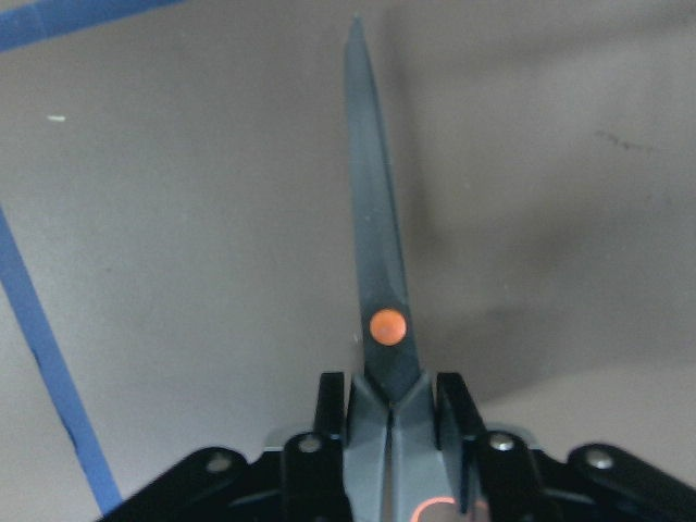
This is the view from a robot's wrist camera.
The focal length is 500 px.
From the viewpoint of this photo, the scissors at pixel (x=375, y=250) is 5.6in away.
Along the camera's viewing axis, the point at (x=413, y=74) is 6.0in out.
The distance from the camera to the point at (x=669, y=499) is 3.7in.
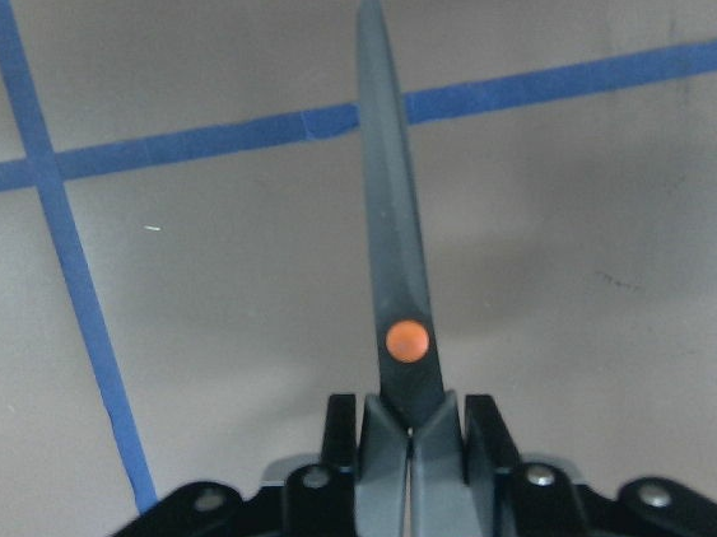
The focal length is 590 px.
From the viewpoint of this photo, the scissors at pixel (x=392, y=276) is 5.4in away.
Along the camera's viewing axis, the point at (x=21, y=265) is 8.6in out.
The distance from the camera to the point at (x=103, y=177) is 8.2in.
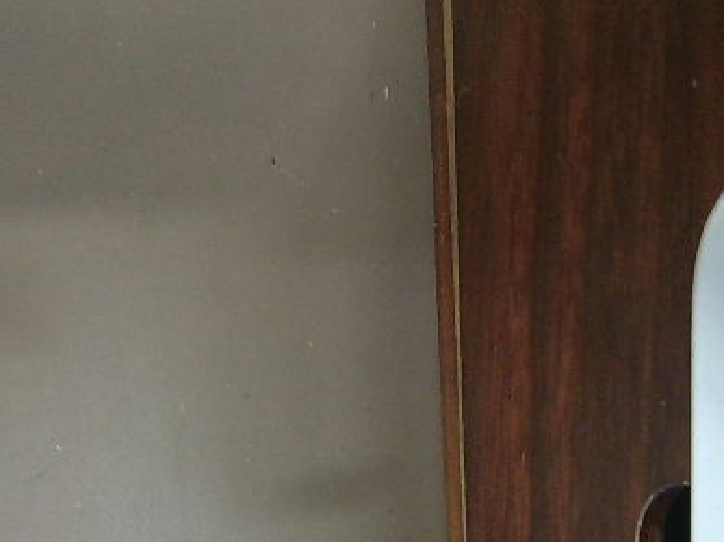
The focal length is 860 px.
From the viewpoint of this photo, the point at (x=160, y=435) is 9.7in away.
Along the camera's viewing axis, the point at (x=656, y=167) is 7.2in out.
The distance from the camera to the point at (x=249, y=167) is 9.9in.
